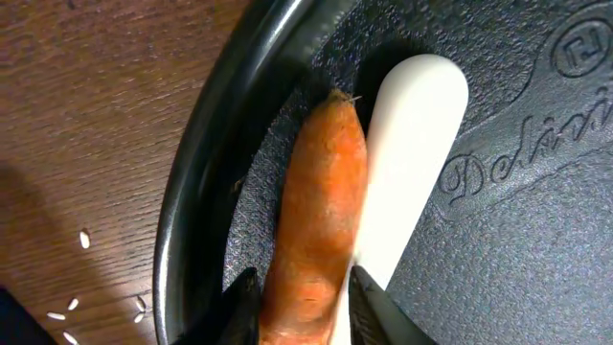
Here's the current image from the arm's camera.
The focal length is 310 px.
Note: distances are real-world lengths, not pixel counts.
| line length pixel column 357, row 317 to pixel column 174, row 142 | 74 mm. |
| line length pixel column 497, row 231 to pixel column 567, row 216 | 22 mm. |
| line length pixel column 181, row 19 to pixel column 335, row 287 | 82 mm. |
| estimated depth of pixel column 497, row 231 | 103 mm. |
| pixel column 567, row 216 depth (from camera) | 99 mm. |
